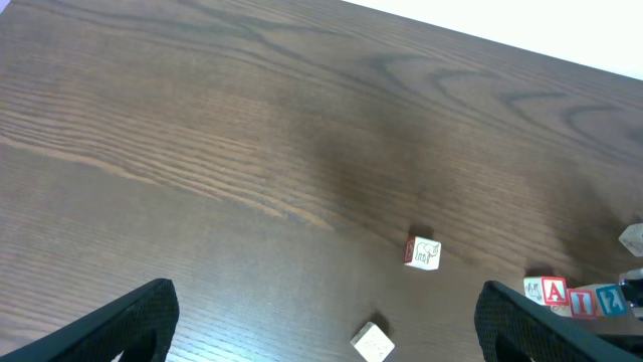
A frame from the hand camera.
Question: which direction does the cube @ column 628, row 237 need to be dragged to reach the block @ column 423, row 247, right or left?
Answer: left

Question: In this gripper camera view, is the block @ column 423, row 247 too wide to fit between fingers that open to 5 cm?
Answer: no

